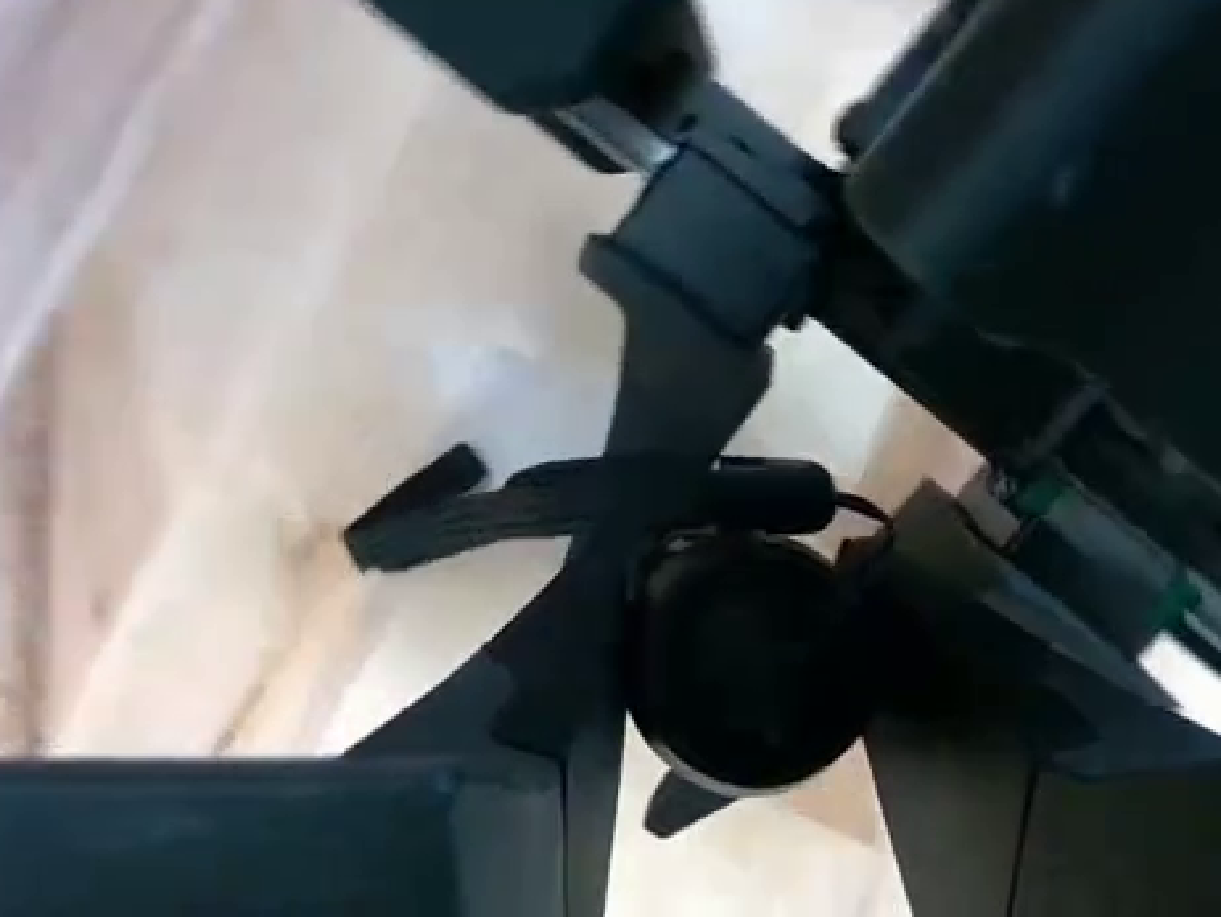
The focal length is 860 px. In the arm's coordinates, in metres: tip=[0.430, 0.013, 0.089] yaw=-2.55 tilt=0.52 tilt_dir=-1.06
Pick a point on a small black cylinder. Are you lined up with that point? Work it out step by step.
Small black cylinder: at (736, 659)
Where the gripper would land: (765, 589)
Gap right in the image ≈ -0.007 m
Gap up in the image ≈ -0.006 m
Image right, in the arm's axes = (cos(yaw), sin(yaw)) = (cos(-2.55), sin(-2.55)) = (-0.830, -0.558)
Image up, in the arm's axes = (-sin(yaw), cos(yaw)) = (0.558, -0.830)
Move = gap right · image right + gap up · image up = -0.007 · (-0.830, -0.558) + (-0.006) · (0.558, -0.830) = (0.002, 0.009) m
New position = tip + move = (0.430, 0.013) + (0.002, 0.009) = (0.432, 0.022) m
Length of the move = √(0.002² + 0.009²) = 0.009 m
Lined up (within 0.02 m)? 0.009 < 0.02, so yes
